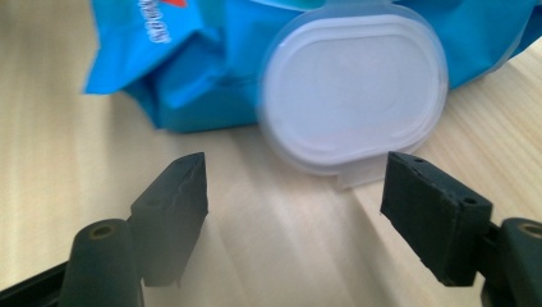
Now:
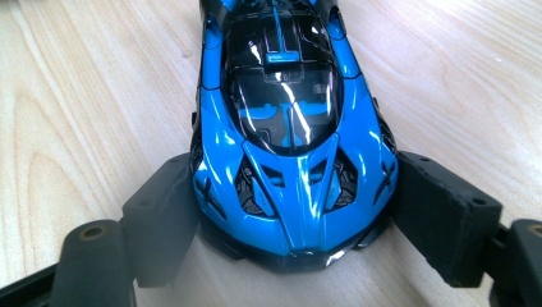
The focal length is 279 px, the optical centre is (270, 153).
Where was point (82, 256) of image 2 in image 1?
on the gripper
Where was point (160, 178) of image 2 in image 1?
on the gripper
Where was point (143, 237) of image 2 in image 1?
on the gripper
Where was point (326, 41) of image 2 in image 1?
out of view
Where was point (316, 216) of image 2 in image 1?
out of view
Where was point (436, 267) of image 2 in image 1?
on the gripper
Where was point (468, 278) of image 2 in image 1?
on the gripper
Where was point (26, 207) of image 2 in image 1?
out of view
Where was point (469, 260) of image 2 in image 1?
on the gripper
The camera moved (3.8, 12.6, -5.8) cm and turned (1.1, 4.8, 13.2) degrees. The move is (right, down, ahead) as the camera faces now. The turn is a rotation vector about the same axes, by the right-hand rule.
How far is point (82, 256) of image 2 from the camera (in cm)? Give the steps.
In image 1: it moves with the camera, so can't triangulate
Depth ~ 5.2 cm
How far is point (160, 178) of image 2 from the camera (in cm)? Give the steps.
In image 1: it moves with the camera, so can't triangulate
Depth ~ 7.5 cm
